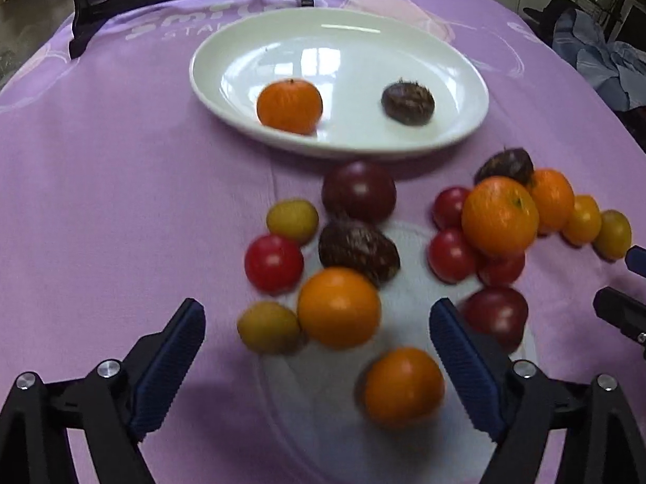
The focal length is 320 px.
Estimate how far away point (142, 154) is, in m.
0.214
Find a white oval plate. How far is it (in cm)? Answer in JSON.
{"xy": [351, 54], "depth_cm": 30.2}
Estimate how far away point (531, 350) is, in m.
0.148
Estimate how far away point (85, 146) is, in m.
0.216
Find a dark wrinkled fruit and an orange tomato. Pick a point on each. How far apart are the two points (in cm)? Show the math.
Dark wrinkled fruit: pixel (348, 243), depth: about 14.5 cm
Orange tomato: pixel (340, 309), depth: about 13.1 cm
Offset in the image plane: about 2.7 cm
Depth offset = 14.5 - 13.1 = 1.4 cm
Straight-line distance = sqrt(offset in the image plane^2 + depth offset^2) = sqrt(2.7^2 + 1.4^2) = 3.0 cm
